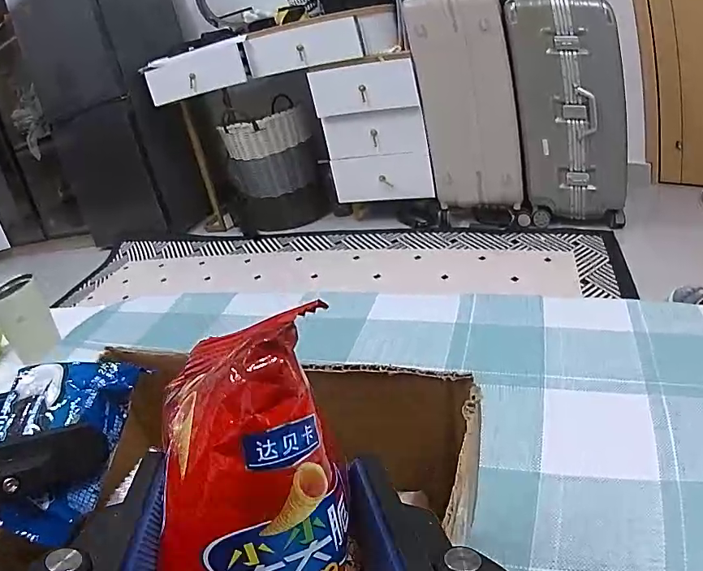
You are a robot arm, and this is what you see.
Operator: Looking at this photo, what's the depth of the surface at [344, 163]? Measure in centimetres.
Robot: 217.0cm
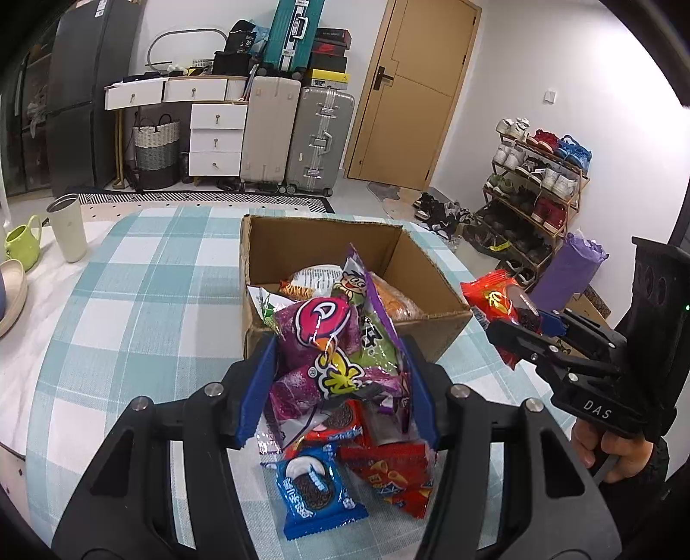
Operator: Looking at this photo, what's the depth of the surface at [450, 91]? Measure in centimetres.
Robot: 270.8cm
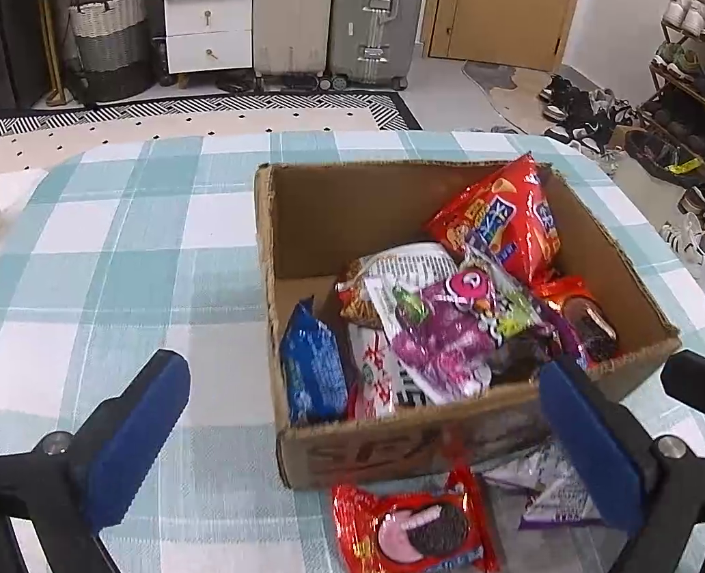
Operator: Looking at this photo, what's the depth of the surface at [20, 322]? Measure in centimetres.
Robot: 33.1cm
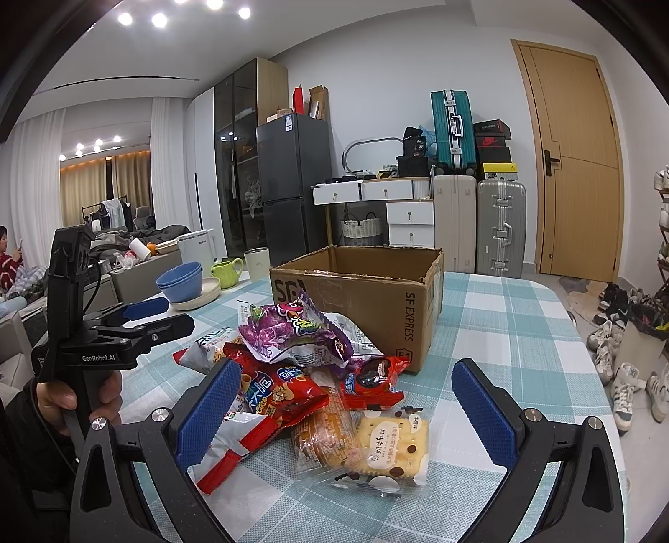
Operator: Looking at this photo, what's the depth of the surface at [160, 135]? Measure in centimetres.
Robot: 290.6cm
